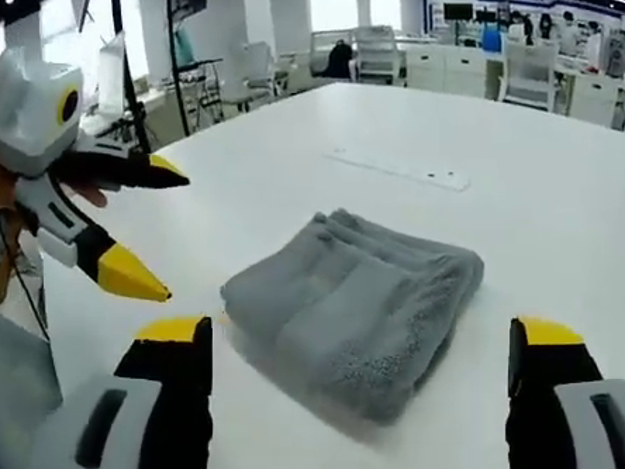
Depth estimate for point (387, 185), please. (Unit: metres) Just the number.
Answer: 0.44
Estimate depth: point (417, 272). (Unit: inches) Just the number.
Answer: 10
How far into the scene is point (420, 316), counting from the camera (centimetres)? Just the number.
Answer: 20
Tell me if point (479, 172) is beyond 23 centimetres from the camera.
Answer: Yes.
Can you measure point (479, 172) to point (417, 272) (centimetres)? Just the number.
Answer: 29
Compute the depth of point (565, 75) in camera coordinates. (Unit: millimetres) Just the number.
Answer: 1481
